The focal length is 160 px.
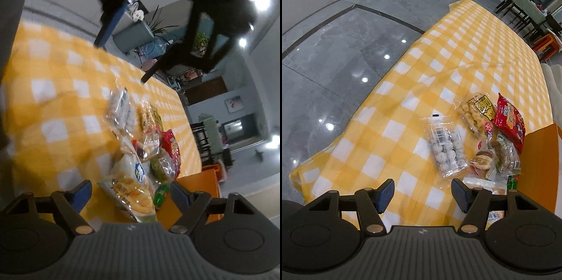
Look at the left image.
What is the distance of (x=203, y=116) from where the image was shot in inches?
128.87

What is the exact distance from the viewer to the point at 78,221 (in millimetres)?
59

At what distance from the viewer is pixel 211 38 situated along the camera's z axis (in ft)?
0.351

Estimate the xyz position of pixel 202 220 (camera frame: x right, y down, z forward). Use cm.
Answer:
(3.1, 3.9, 6.8)

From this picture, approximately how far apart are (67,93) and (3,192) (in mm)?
128

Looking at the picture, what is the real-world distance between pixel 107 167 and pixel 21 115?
0.388 feet

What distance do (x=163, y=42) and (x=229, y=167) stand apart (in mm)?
2873

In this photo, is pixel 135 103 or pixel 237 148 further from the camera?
pixel 237 148

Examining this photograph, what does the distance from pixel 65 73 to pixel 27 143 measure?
0.107 m

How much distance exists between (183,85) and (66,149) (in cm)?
556.2

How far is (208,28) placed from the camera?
2281 mm

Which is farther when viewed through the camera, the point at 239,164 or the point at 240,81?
the point at 240,81

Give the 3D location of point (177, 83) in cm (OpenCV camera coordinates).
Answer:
(103.0, -155.1, 418.7)

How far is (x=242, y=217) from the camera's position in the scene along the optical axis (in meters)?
0.056

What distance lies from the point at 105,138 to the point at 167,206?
6.34 inches

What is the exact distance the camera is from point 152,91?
51.0 cm

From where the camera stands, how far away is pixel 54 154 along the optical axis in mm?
132

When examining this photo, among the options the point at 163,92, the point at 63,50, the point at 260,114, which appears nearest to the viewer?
the point at 63,50

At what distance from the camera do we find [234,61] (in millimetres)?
4211

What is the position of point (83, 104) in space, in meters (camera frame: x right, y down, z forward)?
(-0.070, -0.044, 0.188)

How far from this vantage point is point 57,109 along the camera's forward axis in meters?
0.149

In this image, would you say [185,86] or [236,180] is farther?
[185,86]

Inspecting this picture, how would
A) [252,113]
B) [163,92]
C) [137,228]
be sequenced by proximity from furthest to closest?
[252,113] > [163,92] > [137,228]
